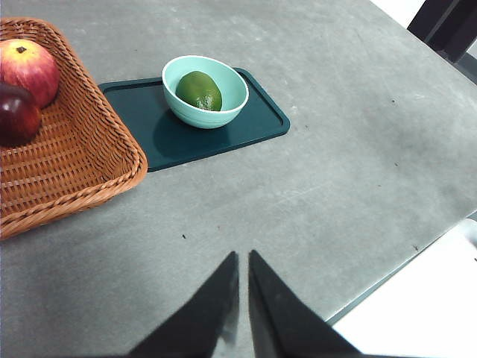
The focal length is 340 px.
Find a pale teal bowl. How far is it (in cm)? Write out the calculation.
Pixel: (232, 86)
Edge pixels: (172, 59), (232, 119)
Size in the image = √((232 − 172)² + (119 − 59)²) = 85 px
Real size ≈ 11.7 cm
Depth = focal length × real size / size in the image = 340 × 11.7 / 85 = 46.8 cm
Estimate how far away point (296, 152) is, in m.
0.52
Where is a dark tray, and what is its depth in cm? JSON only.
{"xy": [171, 143], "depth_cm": 45.5}
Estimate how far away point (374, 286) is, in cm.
41.3
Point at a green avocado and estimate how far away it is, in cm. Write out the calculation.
Pixel: (197, 89)
Edge pixels: (179, 83), (221, 97)
Size in the image = √((221 − 179)² + (97 − 83)²) = 44 px
Real size ≈ 6.1 cm
Depth = focal length × real size / size in the image = 340 × 6.1 / 44 = 47.1 cm
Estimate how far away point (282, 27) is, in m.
0.77
